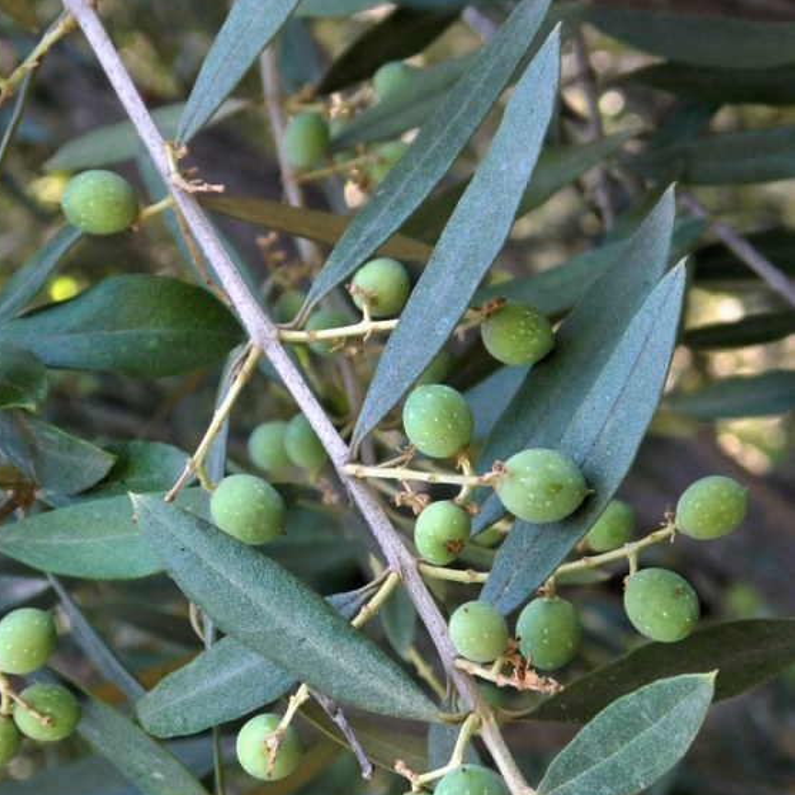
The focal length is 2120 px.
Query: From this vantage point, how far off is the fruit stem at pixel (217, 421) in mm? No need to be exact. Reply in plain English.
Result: The camera is 276 mm from the fruit stem at pixel (217, 421).
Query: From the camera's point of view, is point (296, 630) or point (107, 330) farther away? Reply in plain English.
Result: Point (107, 330) is further.
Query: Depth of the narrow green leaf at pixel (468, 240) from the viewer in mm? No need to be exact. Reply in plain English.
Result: The camera is 272 mm from the narrow green leaf at pixel (468, 240).
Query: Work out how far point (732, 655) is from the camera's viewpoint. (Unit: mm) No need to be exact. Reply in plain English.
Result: Depth: 279 mm.
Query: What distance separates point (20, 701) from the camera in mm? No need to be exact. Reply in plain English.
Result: 284 mm from the camera.
